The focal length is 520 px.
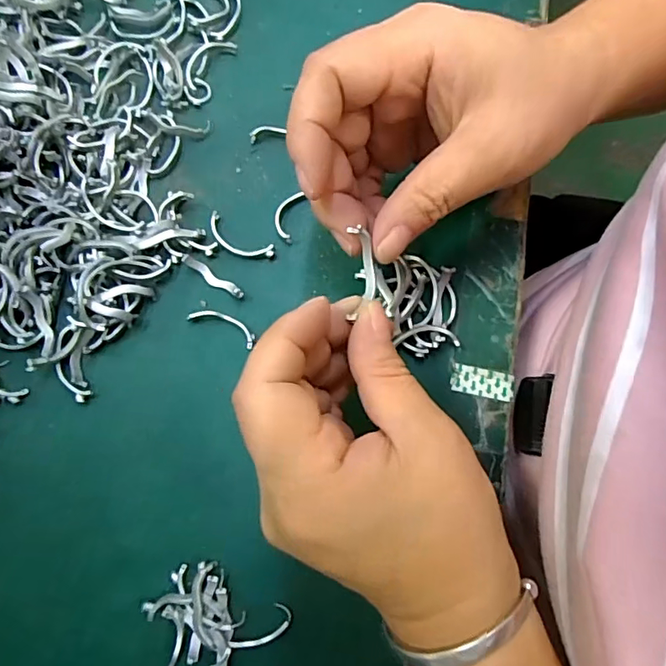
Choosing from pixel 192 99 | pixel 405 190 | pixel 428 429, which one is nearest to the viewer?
pixel 428 429

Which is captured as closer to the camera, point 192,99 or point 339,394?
point 339,394

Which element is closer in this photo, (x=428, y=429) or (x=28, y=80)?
(x=428, y=429)

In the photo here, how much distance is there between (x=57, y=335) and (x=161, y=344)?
1.81 inches

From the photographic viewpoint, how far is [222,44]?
271 mm

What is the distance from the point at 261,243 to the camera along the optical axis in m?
0.25

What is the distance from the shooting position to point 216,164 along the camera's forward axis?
25.9 centimetres

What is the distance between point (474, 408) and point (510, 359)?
0.094 feet

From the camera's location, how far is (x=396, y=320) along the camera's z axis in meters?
0.23

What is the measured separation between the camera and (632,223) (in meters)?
0.19

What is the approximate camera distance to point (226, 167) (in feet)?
0.85

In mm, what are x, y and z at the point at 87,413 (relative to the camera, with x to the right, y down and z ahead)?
(-110, 36, 230)

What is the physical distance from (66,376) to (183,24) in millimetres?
193

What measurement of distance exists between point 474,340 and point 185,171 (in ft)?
0.54

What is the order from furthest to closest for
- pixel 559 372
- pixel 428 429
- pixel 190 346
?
pixel 190 346 > pixel 559 372 > pixel 428 429

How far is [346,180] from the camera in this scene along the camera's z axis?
193 mm

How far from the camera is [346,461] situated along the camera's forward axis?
148 millimetres

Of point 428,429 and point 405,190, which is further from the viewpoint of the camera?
point 405,190

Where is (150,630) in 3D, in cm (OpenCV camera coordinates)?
(-7.4, 12.0, 20.8)

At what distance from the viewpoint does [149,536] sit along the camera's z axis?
0.717ft

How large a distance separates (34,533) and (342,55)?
224 millimetres

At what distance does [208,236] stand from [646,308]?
18.4 centimetres

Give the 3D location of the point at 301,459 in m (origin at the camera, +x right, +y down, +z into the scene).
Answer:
(-0.009, 0.035, 0.143)
